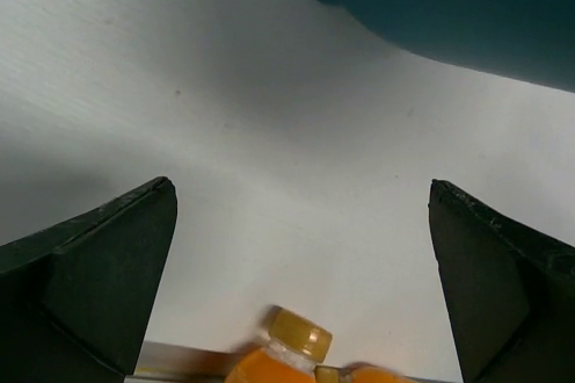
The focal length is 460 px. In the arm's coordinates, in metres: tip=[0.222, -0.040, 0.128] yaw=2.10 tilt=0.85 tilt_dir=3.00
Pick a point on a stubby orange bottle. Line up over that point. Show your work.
Stubby orange bottle: pixel (273, 380)
Spot straight below the gripper: (180, 123)
Gap right in the image: about 0.033 m
Gap up in the image: about -0.156 m
Image right, in the arm's axes = (cos(yaw), sin(yaw)) = (cos(2.10), sin(2.10)) = (-0.505, 0.863)
Image up, in the arm's axes = (-sin(yaw), cos(yaw)) = (-0.863, -0.505)
Move = gap right * image right + gap up * image up = 0.033 * (-0.505, 0.863) + (-0.156) * (-0.863, -0.505) = (0.118, 0.107) m
Target = tip + move = (0.222, -0.040) + (0.118, 0.107) = (0.340, 0.067) m
Distance to move = sqrt(0.118^2 + 0.107^2) = 0.159 m
Lined up already (within 0.02 m)? 0.159 >= 0.02, so no
